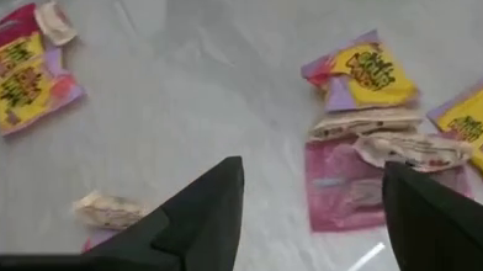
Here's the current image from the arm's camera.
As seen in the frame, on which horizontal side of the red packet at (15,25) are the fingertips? right
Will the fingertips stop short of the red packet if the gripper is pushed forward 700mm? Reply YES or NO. NO
